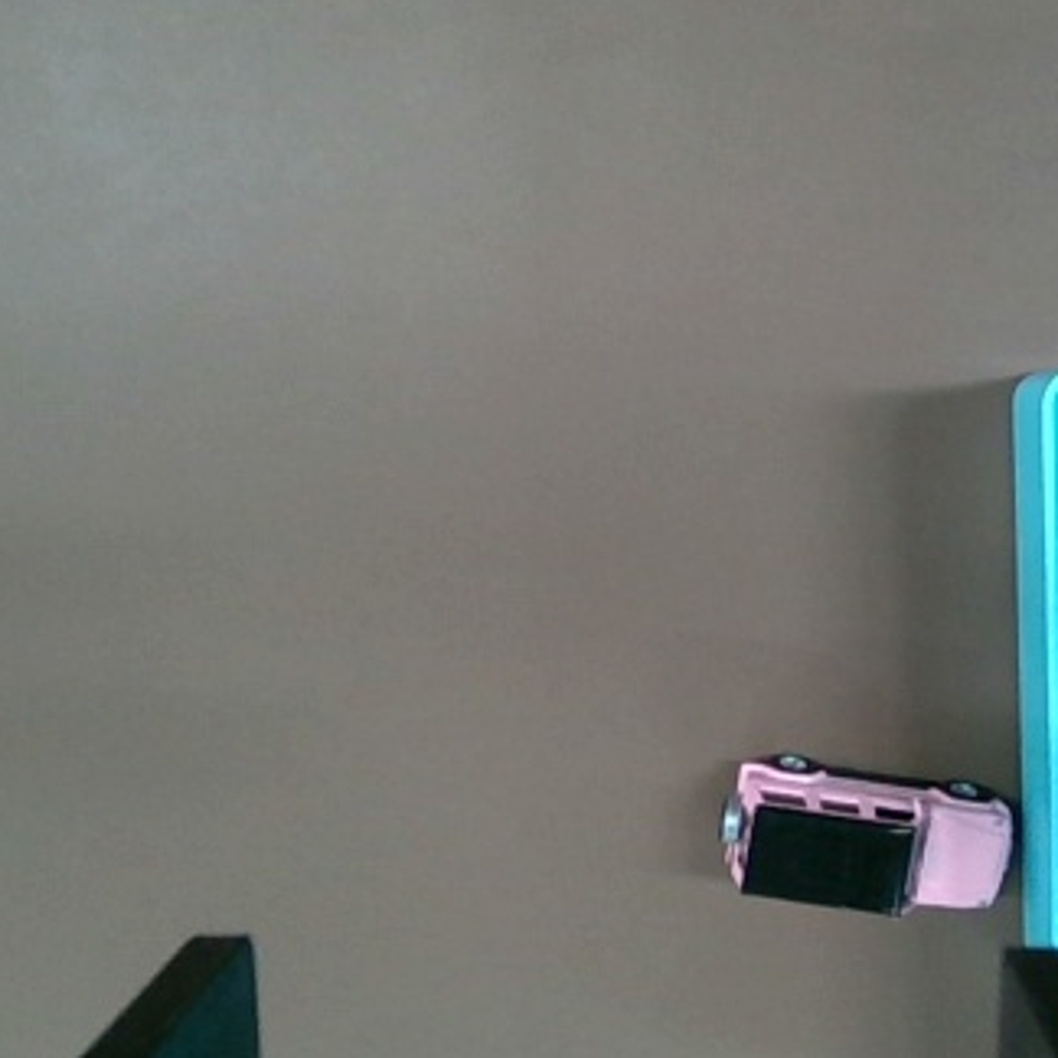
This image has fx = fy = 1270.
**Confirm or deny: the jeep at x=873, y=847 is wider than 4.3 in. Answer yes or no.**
No

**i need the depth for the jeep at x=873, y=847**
About 21.4 in

